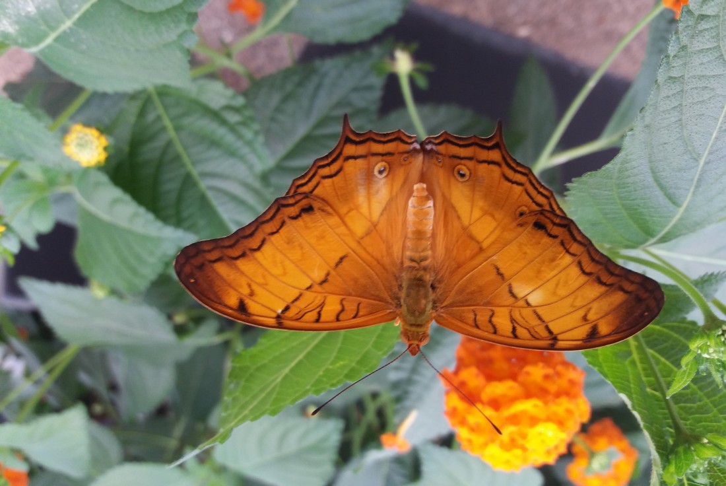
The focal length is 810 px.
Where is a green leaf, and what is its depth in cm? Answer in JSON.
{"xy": [297, 370], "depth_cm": 14.1}
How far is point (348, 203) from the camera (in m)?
0.15
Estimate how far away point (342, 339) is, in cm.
14.5
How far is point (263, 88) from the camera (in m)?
0.20
